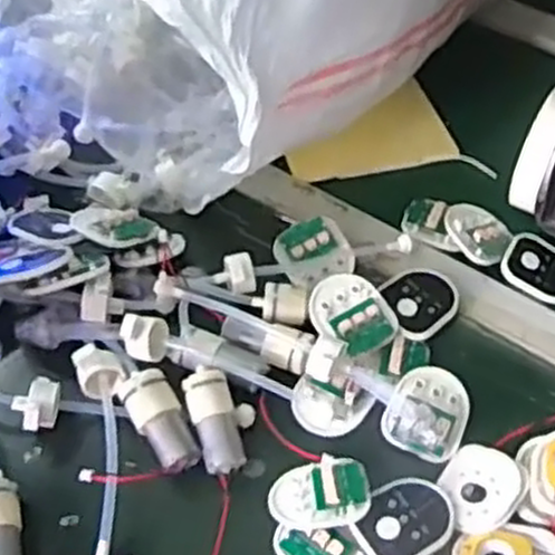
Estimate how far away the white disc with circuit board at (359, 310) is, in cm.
57.2
